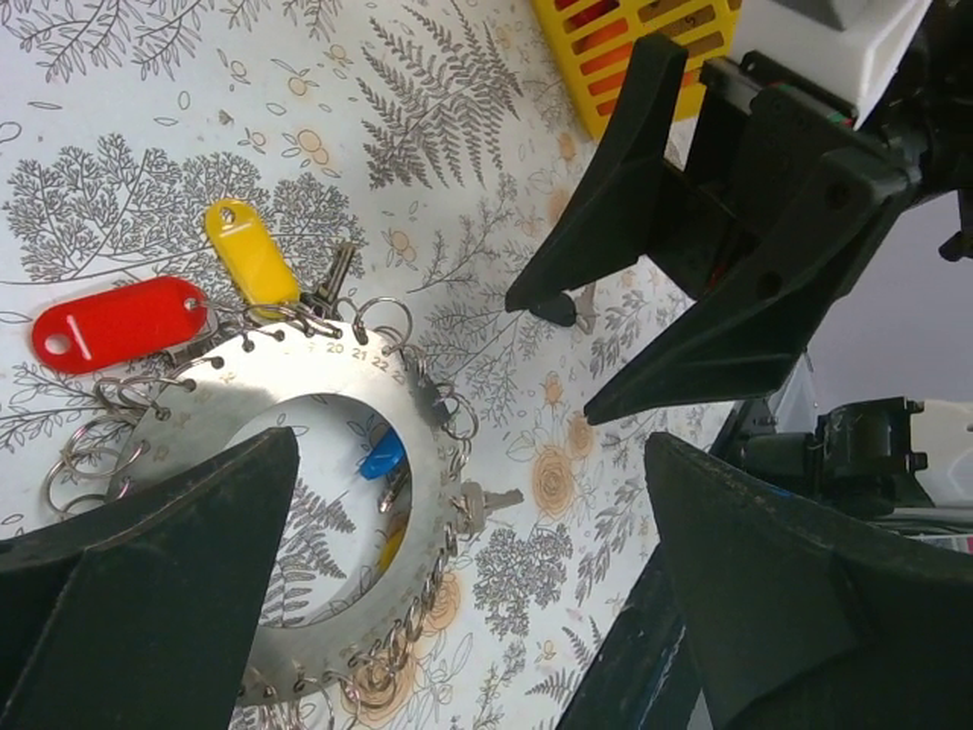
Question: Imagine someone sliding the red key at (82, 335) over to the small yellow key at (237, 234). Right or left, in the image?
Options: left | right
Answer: right

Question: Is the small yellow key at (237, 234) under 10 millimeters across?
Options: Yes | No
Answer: No

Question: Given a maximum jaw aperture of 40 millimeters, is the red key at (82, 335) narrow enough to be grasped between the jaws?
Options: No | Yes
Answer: Yes

